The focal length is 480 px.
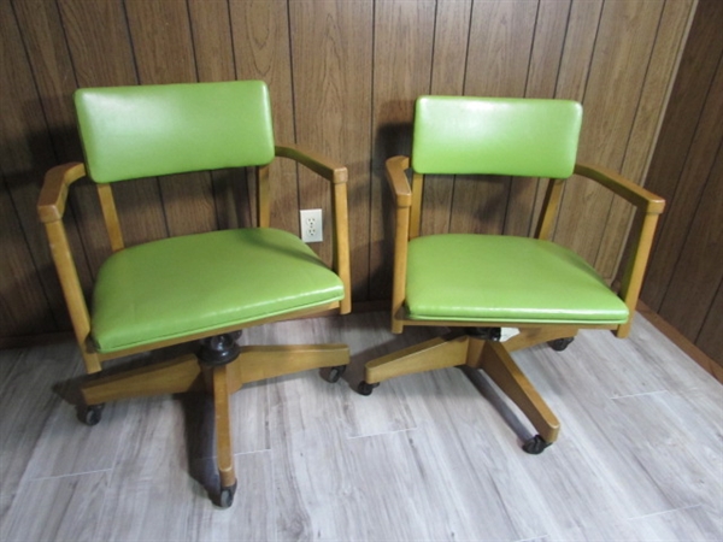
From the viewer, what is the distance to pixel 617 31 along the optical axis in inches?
56.6

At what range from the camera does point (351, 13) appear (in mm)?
1313

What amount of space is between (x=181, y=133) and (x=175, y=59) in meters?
0.24

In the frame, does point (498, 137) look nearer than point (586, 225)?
Yes

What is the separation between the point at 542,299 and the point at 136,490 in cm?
104

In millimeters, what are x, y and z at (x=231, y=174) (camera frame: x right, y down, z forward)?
(-396, -297, 1476)

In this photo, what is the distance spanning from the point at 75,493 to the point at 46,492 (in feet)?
0.23

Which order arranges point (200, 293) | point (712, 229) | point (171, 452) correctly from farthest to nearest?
point (712, 229) > point (171, 452) > point (200, 293)

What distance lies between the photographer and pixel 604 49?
4.79ft

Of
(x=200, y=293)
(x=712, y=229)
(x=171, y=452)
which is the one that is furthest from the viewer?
(x=712, y=229)

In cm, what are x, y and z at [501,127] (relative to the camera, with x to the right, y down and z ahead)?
(38, -39, 132)

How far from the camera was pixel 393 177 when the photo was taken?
1.17 m

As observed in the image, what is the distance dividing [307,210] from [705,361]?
1.37 m

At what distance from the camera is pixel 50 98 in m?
1.27

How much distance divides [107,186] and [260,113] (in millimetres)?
421

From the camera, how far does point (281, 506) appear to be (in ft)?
3.64

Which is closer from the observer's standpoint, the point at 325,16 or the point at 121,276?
the point at 121,276

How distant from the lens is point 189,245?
1.24 m

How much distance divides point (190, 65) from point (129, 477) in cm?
107

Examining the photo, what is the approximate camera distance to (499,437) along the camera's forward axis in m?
1.28

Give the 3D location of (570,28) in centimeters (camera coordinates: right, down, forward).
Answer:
(61, -71, 142)

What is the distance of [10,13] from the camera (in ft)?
3.81
